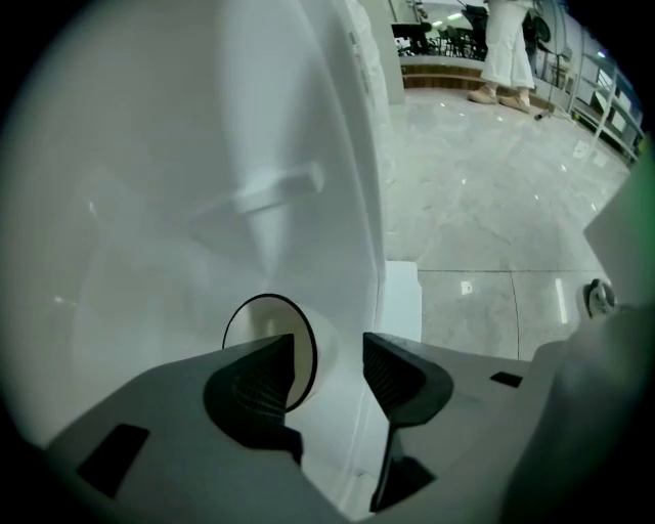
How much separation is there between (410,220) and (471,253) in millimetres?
128

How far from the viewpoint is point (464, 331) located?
171 millimetres

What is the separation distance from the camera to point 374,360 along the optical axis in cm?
8.0

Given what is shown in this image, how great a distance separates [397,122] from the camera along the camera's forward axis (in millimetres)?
504

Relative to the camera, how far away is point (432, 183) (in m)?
0.302

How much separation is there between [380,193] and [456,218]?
0.555 ft

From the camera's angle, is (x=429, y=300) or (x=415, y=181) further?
(x=415, y=181)

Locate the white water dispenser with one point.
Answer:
(206, 155)

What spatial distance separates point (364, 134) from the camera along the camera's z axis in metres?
0.249

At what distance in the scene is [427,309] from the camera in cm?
20.6

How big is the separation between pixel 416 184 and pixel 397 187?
0.149 feet

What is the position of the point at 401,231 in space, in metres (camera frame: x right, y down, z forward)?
(0.142, -0.054, 0.278)

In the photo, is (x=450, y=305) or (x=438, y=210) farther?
(x=438, y=210)

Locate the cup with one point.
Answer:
(263, 322)

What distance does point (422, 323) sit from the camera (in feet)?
0.654

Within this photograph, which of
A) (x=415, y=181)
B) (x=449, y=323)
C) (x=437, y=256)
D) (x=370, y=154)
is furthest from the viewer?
(x=415, y=181)

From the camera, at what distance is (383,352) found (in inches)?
2.82

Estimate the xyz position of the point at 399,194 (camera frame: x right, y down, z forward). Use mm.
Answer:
(163, -148, 319)

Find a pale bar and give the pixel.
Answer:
(277,189)

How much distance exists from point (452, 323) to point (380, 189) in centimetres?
29.4
